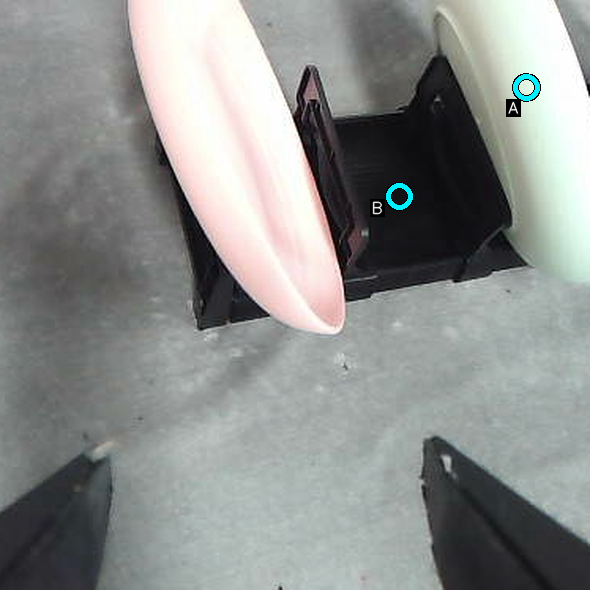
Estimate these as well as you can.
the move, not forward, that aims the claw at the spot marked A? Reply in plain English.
10.3 cm to the right and 4.6 cm up in the gripper's frame.
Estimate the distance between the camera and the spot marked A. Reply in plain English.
About 29.2 cm from the camera.
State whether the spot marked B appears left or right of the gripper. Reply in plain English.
That's right.
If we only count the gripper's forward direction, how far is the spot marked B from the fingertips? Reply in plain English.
Looks like 33.4 cm.
